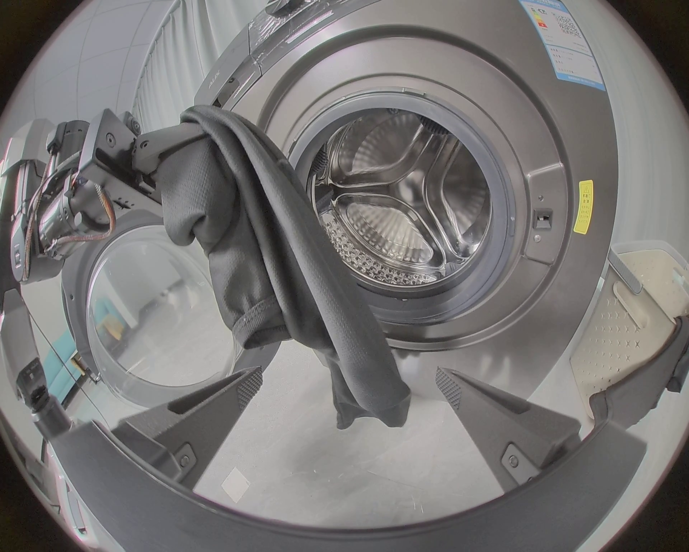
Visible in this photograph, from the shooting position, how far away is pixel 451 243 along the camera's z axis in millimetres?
479

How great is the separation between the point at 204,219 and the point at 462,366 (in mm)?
410

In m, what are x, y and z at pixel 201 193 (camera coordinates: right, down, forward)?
(-0.075, -0.043, 0.077)

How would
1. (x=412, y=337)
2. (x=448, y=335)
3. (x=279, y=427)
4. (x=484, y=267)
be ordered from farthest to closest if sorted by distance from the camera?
(x=279, y=427) > (x=412, y=337) > (x=448, y=335) > (x=484, y=267)

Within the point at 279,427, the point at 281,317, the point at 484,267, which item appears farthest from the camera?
the point at 279,427

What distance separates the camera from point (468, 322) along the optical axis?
24.2 centimetres

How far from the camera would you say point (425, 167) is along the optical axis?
39.3cm

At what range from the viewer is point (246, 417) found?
51.7 centimetres

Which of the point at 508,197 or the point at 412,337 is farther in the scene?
the point at 412,337

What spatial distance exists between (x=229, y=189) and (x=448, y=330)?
0.321 meters

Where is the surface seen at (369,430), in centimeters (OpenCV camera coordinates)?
(6.4, 41.6, 40.7)

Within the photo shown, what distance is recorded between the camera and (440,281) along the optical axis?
1.023 ft

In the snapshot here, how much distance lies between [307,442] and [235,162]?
635mm

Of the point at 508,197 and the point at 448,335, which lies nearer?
the point at 508,197

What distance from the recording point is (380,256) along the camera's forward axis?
23.86 inches

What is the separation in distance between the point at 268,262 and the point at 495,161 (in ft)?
0.714

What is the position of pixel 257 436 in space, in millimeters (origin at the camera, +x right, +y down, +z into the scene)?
(-287, 522, 448)

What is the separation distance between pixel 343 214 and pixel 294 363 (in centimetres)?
59.3

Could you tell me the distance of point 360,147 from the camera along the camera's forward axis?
0.454 metres

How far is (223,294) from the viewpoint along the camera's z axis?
109mm

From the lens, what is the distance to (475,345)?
0.252 meters

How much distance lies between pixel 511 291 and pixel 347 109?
0.293 m
